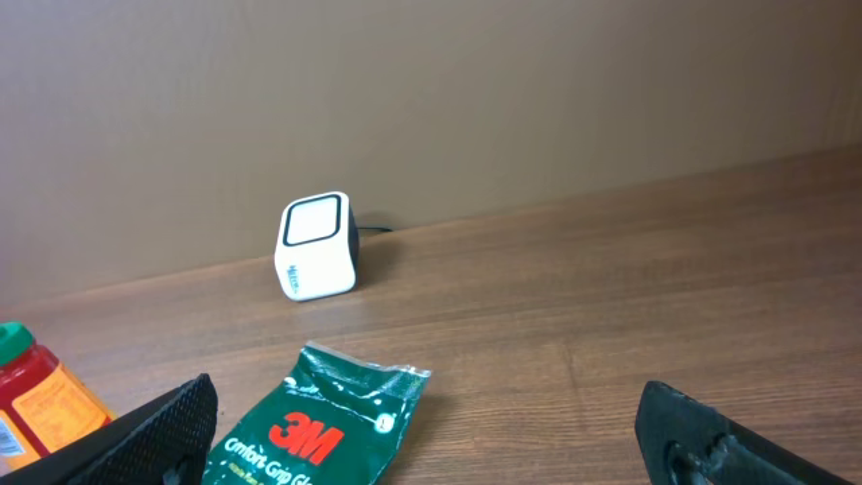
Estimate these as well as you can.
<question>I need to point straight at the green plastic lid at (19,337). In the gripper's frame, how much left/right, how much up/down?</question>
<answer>Left: 22.4 centimetres and down: 7.6 centimetres.</answer>
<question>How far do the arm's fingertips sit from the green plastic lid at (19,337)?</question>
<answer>Roughly 26.6 centimetres.</answer>
